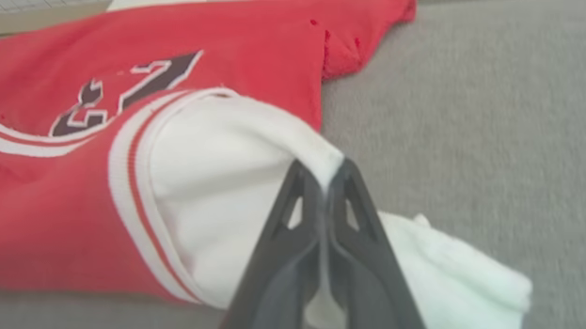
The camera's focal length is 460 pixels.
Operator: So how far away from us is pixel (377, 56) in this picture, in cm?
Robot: ~27.5 centimetres
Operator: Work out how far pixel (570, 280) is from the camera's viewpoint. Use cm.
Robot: ~17.3 centimetres
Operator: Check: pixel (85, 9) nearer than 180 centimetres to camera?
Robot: yes
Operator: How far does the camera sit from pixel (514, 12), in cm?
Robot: ~26.9 centimetres
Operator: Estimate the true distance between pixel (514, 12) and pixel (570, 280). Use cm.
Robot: ~16.8 centimetres
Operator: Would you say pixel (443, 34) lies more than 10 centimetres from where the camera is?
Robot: yes
